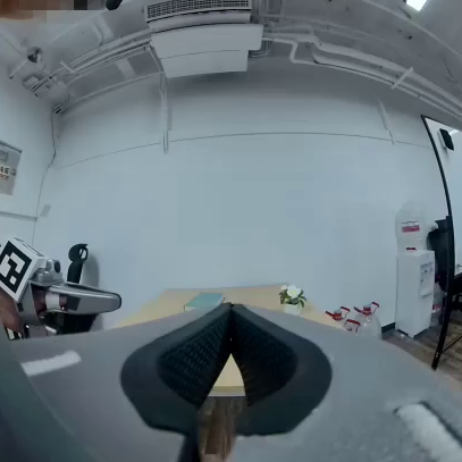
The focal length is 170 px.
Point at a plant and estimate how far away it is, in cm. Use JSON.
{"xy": [291, 294], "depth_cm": 70.2}
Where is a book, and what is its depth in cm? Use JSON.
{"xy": [204, 300], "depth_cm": 93.9}
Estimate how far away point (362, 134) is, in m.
1.472
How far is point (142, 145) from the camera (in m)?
1.511
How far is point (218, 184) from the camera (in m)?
1.450
